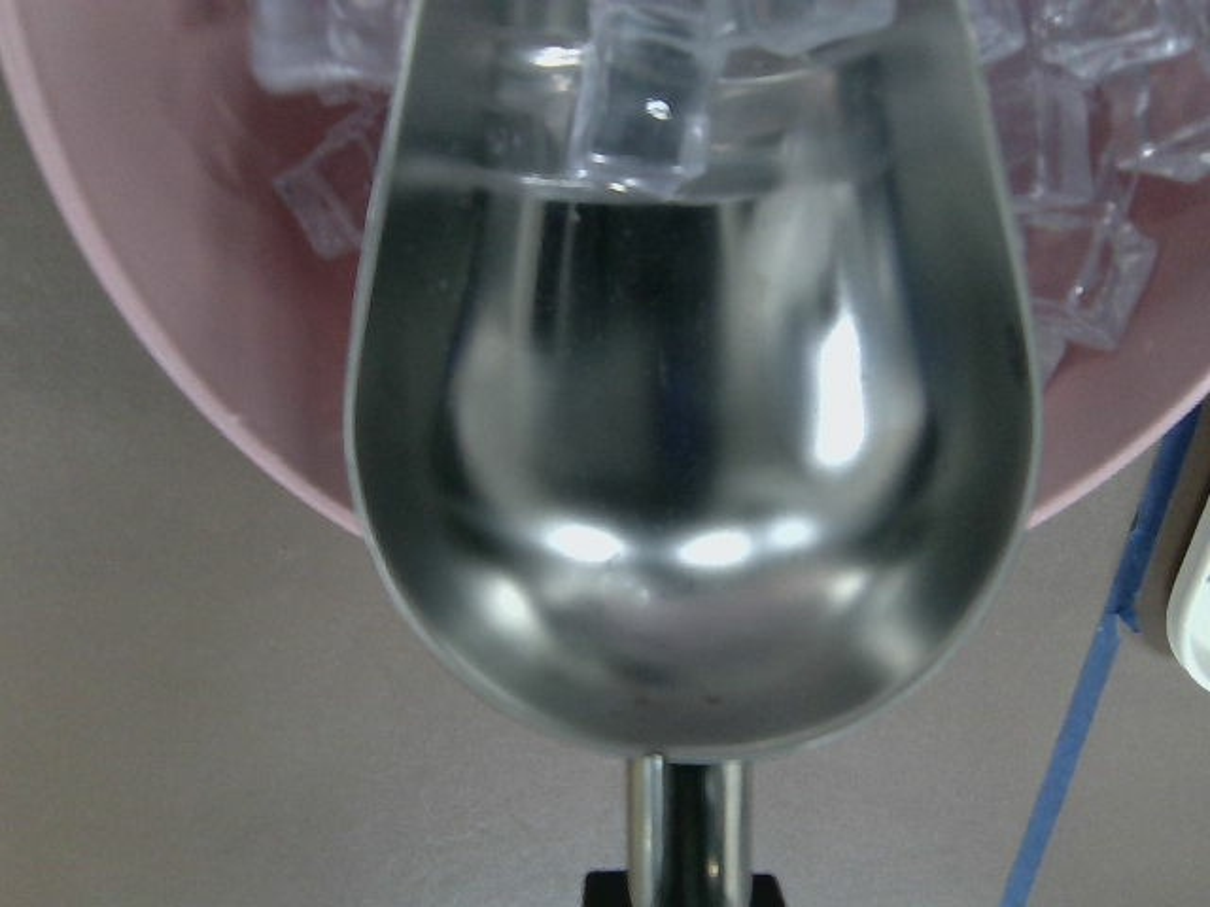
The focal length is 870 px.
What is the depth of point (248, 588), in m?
0.24
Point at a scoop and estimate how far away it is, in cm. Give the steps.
Pixel: (692, 473)
Edge pixels: (350, 453), (1033, 453)
Apparent size = 1033 - 350 = 683 px
Actual size ≈ 10.8 cm
Distance from the camera = focal length × actual size / apparent size = 870 × 10.8 / 683 = 13.8 cm
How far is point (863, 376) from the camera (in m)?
0.15
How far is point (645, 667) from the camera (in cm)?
12.9
